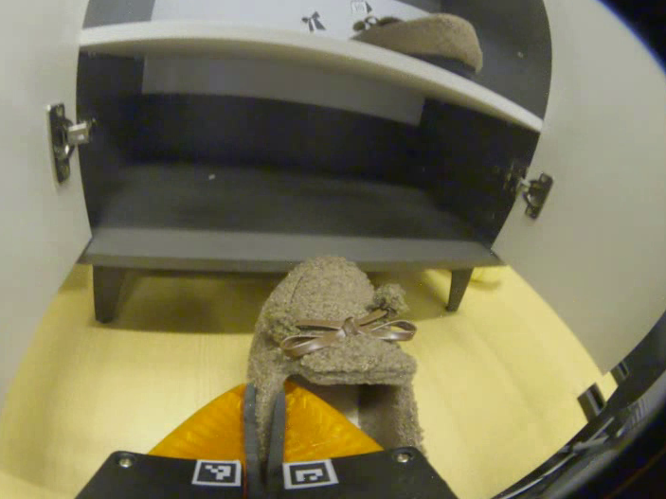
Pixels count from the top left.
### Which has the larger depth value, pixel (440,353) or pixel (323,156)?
Pixel (323,156).

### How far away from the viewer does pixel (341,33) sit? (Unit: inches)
14.7 inches.

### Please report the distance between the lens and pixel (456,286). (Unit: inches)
14.8 inches.

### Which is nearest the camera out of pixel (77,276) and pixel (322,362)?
Pixel (322,362).

